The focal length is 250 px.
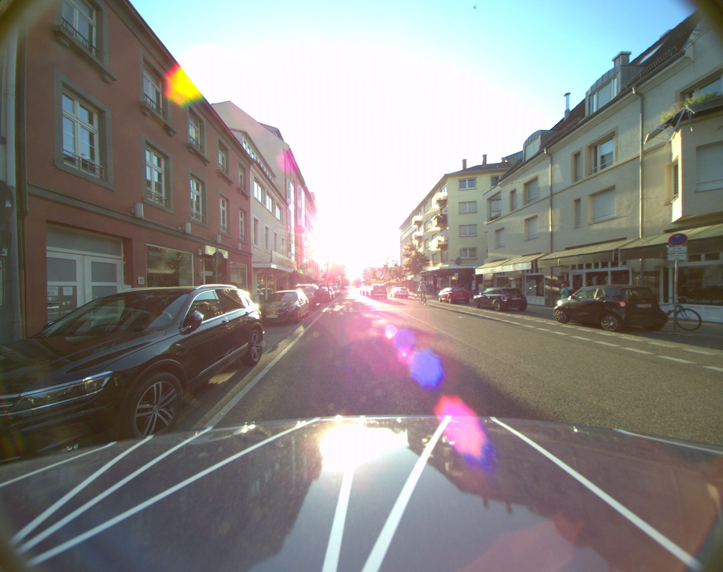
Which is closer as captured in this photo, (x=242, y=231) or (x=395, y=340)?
(x=395, y=340)

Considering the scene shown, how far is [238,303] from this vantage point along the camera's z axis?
5.14 metres

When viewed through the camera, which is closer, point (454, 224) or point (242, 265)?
point (242, 265)

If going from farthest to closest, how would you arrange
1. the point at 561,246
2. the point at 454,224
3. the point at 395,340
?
the point at 454,224, the point at 561,246, the point at 395,340

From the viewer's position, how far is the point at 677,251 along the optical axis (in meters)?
8.48

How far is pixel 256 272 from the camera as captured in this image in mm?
17650

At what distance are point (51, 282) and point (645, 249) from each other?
1949cm

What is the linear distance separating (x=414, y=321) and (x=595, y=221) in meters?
12.2

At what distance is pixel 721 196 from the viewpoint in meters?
8.89

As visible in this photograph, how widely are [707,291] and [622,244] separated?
3749mm

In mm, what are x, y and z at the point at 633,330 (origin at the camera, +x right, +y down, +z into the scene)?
(9773, 1487, 9162)

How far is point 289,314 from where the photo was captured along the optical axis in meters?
10.7

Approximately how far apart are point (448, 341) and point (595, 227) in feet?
42.8

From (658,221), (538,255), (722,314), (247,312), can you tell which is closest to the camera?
(247,312)

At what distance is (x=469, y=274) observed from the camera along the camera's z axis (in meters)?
33.7

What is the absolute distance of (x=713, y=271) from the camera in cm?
962

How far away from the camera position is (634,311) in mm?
8148

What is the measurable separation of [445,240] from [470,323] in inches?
1030

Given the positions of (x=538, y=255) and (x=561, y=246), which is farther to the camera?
(x=538, y=255)

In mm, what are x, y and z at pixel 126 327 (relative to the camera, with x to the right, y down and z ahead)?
(-3758, 606, 4028)

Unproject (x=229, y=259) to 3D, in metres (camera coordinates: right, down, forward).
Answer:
(-7.27, -1.58, 13.83)

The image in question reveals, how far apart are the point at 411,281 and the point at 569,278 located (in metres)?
41.3

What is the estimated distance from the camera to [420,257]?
34.5 m
